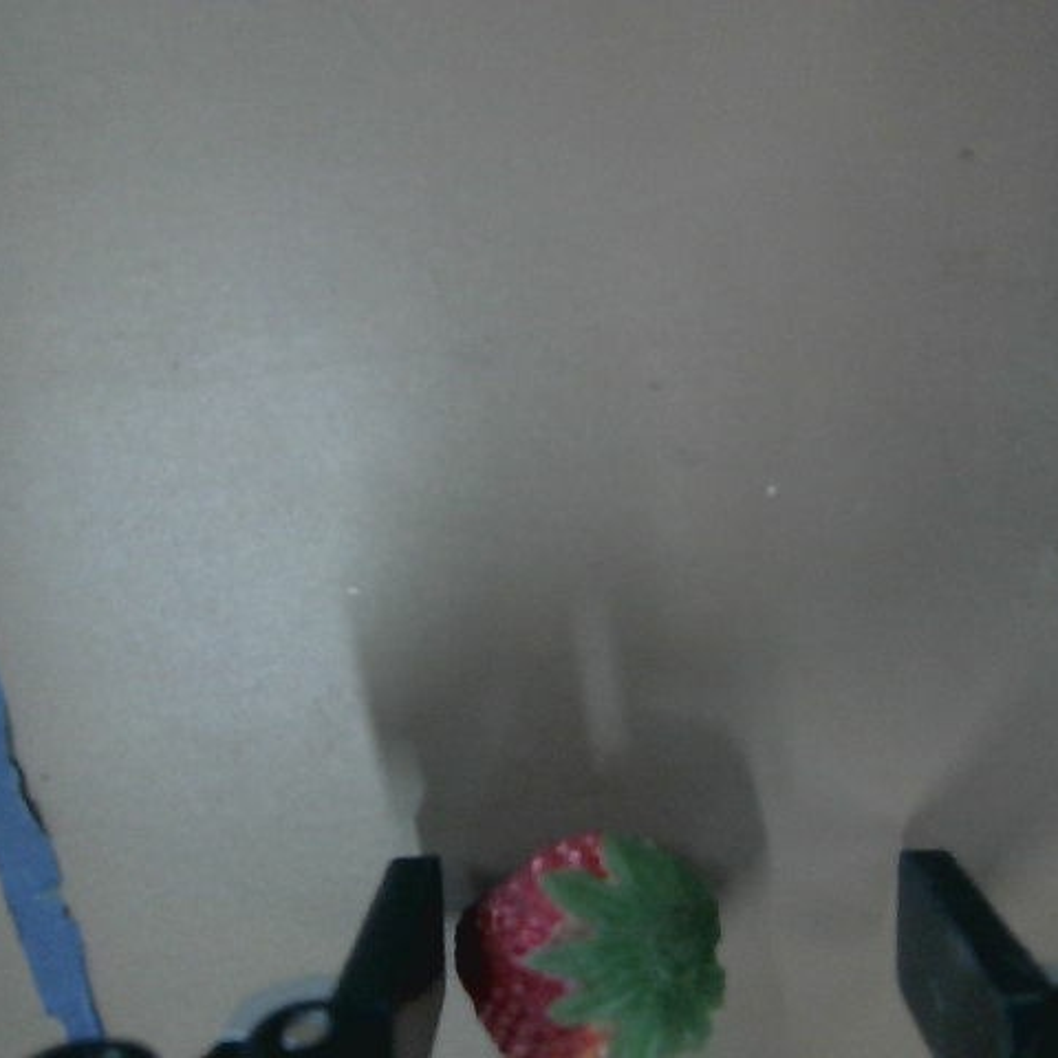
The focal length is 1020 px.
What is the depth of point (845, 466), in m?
0.13
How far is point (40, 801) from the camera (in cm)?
14.9
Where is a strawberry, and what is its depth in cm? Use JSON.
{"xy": [583, 959], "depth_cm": 12.8}
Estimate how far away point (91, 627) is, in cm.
14.0
